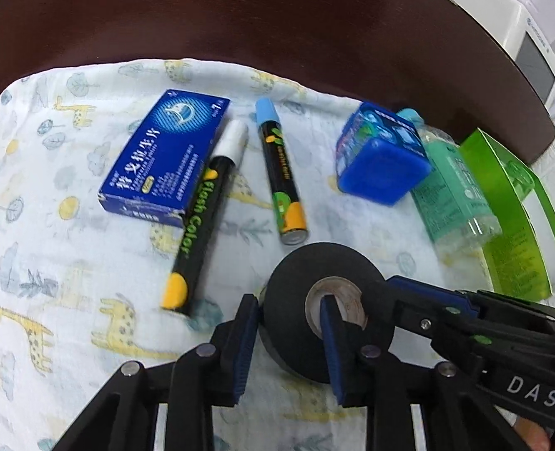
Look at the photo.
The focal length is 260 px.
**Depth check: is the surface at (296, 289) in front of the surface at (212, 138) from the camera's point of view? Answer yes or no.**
Yes.

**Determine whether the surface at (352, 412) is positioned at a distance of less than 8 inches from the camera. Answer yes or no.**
Yes.

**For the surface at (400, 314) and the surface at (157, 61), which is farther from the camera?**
The surface at (157, 61).

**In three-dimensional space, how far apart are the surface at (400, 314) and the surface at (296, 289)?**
2.0 inches.

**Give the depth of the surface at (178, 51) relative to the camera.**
6.4 inches.

